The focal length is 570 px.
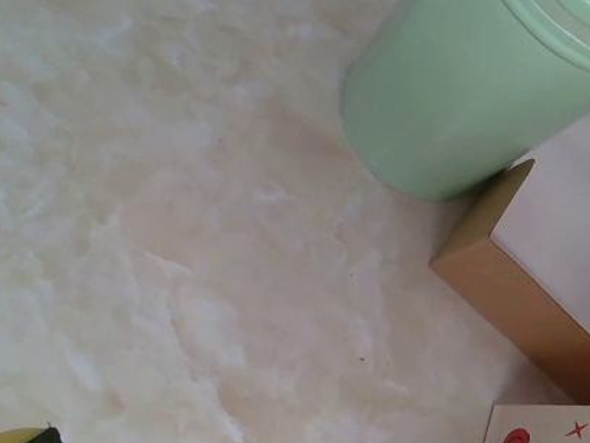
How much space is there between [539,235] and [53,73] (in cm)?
27.7

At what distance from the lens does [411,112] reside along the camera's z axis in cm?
26.9

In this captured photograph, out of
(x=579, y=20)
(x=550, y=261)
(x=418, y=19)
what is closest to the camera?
(x=579, y=20)

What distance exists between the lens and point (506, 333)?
1.000 ft

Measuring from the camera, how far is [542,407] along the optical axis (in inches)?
10.15

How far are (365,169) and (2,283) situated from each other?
7.39 inches

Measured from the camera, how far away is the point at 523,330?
11.48 inches

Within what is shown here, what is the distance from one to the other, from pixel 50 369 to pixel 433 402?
0.18m

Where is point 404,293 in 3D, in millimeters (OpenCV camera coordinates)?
(60, 39, 301)

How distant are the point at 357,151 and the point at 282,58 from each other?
6.8cm

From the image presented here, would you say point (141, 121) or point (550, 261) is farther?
point (550, 261)

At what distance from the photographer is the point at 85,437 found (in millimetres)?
237

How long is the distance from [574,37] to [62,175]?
0.732ft

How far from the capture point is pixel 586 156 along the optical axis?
1.172ft

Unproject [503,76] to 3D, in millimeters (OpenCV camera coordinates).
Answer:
(83, -58, 222)

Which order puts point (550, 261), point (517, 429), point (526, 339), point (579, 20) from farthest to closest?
1. point (550, 261)
2. point (526, 339)
3. point (517, 429)
4. point (579, 20)

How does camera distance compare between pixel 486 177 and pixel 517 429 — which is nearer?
pixel 517 429

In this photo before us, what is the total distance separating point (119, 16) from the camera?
0.999 feet

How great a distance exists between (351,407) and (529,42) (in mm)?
181

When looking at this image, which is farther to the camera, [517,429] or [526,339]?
[526,339]

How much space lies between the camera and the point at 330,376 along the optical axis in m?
0.28

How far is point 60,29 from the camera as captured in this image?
29.3 cm

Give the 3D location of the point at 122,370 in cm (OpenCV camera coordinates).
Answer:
(-7.5, 6.5, 25.0)
